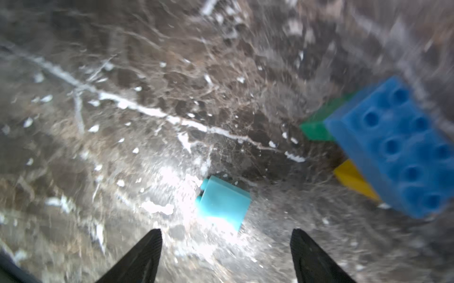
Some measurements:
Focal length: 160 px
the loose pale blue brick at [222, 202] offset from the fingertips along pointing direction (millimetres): 35
